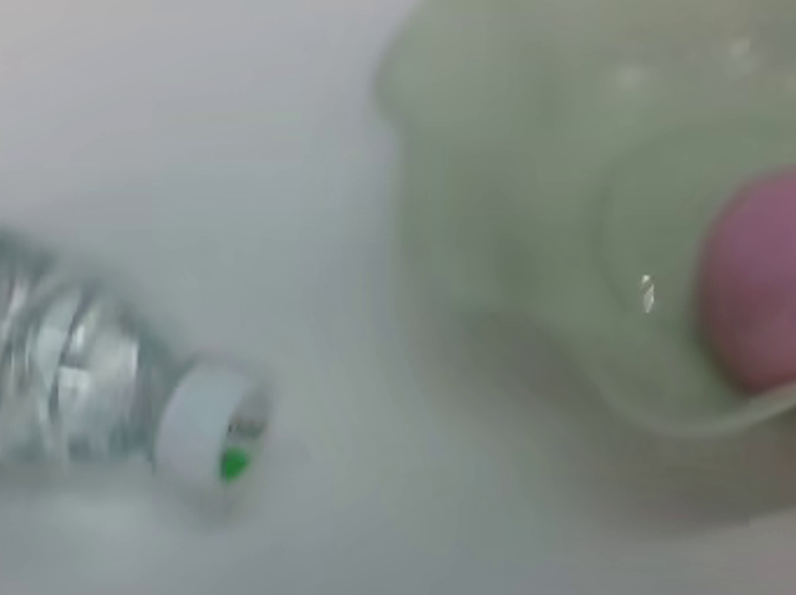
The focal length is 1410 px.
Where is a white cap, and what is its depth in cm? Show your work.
Pixel: (215, 418)
Endpoints: (185, 486), (237, 369)
Size in pixels = sqrt((237 - 185)**2 + (486 - 369)**2) = 128 px
Physical size ~ 3.3 cm
Depth = focal length * physical size / size in pixels = 1410 * 3.3 / 128 = 36.4 cm
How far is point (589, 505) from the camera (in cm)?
37.6
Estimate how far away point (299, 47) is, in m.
0.487
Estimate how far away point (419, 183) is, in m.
0.381
